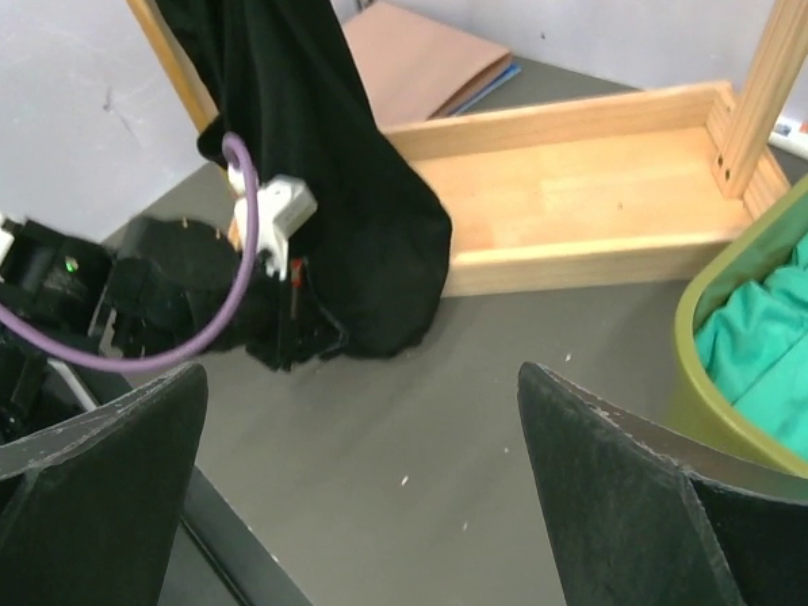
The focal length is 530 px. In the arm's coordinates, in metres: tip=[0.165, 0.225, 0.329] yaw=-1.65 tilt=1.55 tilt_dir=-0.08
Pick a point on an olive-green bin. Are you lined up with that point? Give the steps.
Olive-green bin: pixel (701, 414)
Where the gripper would land if lowered vertically: (449, 591)
Offset right in the image ≈ 0.156 m
Offset up in the image ≈ 0.055 m
Image right, in the arm's axes = (cos(yaw), sin(yaw)) = (cos(-1.65), sin(-1.65)) = (-0.079, -0.997)
Image up, in the arm's axes = (-sin(yaw), cos(yaw)) = (0.997, -0.079)
Move = offset right · image right + offset up · image up = 0.156 · (-0.079, -0.997) + 0.055 · (0.997, -0.079) = (0.043, -0.160) m
Target = tip + move = (0.165, 0.225) + (0.043, -0.160) = (0.208, 0.065) m
Distance to move = √(0.043² + (-0.160)²) = 0.166 m
Lined up (within 0.02 m)? 0.166 ≥ 0.02, so no
